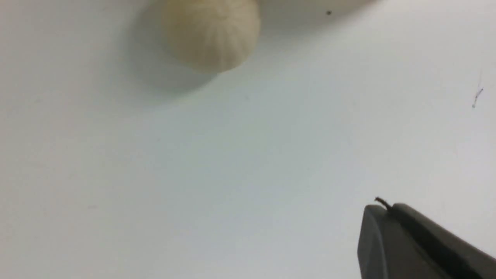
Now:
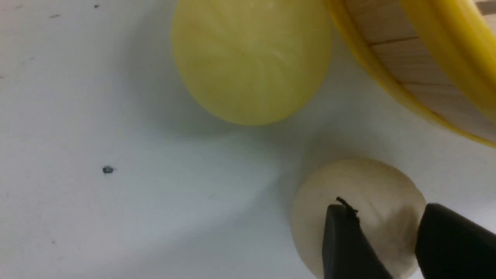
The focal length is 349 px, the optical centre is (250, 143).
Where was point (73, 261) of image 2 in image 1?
[2, 51]
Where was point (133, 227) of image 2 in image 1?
[56, 26]
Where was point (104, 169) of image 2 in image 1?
out of view
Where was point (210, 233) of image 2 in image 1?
[122, 38]
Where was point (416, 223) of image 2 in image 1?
on the gripper
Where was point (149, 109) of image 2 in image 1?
out of view
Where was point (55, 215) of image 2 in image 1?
out of view
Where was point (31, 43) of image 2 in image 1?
out of view
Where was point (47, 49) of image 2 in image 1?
out of view
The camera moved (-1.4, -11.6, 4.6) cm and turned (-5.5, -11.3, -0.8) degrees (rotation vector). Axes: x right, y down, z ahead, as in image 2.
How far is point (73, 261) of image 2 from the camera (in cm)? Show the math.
Same point in image 1: (2, 51)
Lens distortion: small
Corrected for the turn = (2, 51) rotated by (5.5, 11.3, 0.8) degrees = (90, 24)
Parallax in y = 24 - 261 = -237 px
Pixels from centre = 24 - 143 = -119 px
Depth = (focal length * move down - pixels from centre * move ahead) / parallax = (349 * (-11.6) - (-119) * 4.6) / (-237) = (-4048.4 - (-547.4)) / (-237) = -3501 / (-237) = 14.8 cm
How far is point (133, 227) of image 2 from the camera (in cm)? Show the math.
Same point in image 1: (56, 26)
Lens distortion: small
Corrected for the turn = (56, 26) rotated by (5.5, 11.3, 0.8) degrees = (135, -3)
Parallax in y = -3 - 227 = -230 px
Pixels from centre = -3 - 143 = -146 px
Depth = (focal length * move down - pixels from centre * move ahead) / parallax = (349 * (-11.6) - (-146) * 4.6) / (-230) = (-4048.4 - (-671.6)) / (-230) = -3376.8 / (-230) = 14.7 cm
